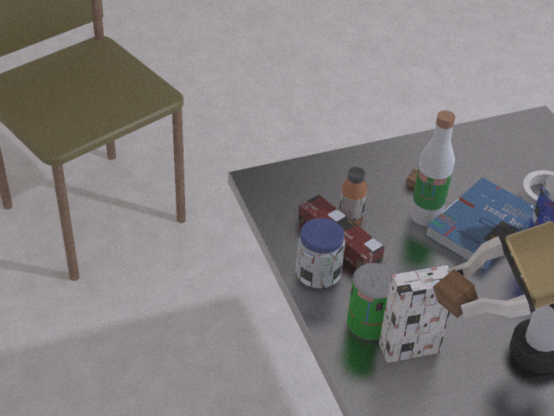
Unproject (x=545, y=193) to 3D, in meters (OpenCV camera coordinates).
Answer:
(0.453, -0.024, 1.573)

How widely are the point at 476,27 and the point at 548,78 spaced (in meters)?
0.403

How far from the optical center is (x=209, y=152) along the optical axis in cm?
310.5

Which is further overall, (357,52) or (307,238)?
(357,52)

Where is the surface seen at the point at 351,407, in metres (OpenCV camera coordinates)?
(0.113, 0.302, 1.413)

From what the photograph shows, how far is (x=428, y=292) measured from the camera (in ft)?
4.527

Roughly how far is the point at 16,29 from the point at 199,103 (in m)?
0.884

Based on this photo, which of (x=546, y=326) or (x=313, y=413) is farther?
(x=313, y=413)

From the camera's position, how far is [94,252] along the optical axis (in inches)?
108.27

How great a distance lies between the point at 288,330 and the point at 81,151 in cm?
73.9

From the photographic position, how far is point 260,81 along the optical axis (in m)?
3.415

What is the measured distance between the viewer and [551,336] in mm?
1437

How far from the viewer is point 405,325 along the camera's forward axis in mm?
1421

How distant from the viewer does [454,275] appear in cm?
112.3

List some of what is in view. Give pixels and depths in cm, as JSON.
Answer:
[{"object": "bottle", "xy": [434, 172], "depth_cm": 162.3}]

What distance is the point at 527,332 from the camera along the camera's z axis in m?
1.473

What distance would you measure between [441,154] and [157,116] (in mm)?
1100

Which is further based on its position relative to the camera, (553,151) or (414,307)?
(553,151)
